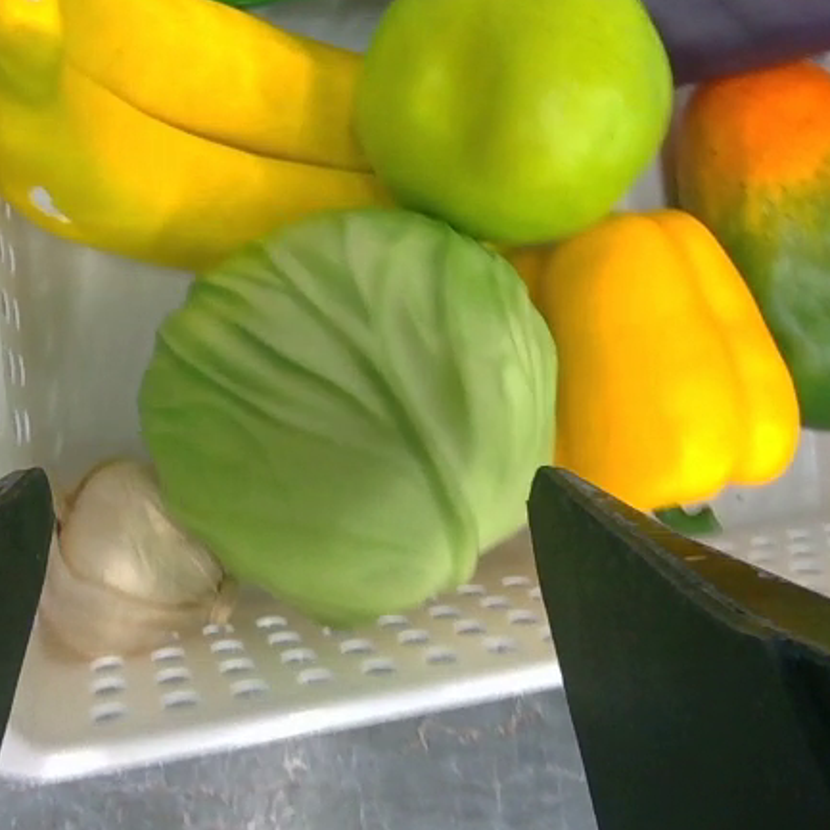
Is the right half of the image free of the yellow pepper seen at (679,413)?
=> no
Is the cabbage seen at (351,380)'s pixel column index in the image higher than the yellow pepper seen at (679,413)'s?
=> no
